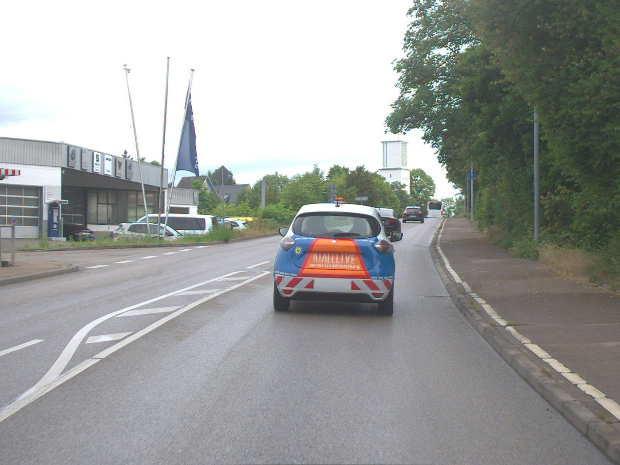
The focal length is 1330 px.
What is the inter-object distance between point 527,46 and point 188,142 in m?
30.4

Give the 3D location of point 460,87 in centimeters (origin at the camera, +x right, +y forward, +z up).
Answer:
(549, 4823, 522)

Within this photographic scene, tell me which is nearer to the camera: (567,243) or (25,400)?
(25,400)

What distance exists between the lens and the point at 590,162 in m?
24.6

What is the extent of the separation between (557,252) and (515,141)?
739cm

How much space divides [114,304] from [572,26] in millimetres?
8693

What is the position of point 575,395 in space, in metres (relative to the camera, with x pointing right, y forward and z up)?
(2.08, 10.39, -1.27)

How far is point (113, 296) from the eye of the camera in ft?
68.4

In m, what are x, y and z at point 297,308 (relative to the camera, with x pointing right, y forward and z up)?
(-0.16, 17.78, -1.01)

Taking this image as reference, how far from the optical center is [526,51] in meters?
23.4

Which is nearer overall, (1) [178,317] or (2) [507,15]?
(1) [178,317]

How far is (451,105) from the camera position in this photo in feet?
183

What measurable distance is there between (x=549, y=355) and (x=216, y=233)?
36.6 m

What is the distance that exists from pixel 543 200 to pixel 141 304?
20.5 metres

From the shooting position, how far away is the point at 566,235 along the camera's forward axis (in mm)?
32907

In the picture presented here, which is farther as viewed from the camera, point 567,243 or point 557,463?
point 567,243

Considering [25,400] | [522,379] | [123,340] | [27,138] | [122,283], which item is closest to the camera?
[25,400]

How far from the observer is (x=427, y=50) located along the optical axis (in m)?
48.1

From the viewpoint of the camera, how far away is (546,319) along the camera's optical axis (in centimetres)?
1674

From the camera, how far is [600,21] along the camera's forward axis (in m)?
21.3

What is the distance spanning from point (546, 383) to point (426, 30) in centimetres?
4259

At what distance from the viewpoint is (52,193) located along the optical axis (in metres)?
75.6

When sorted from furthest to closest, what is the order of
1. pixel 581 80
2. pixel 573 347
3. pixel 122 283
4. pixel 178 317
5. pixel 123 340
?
1. pixel 122 283
2. pixel 581 80
3. pixel 178 317
4. pixel 123 340
5. pixel 573 347
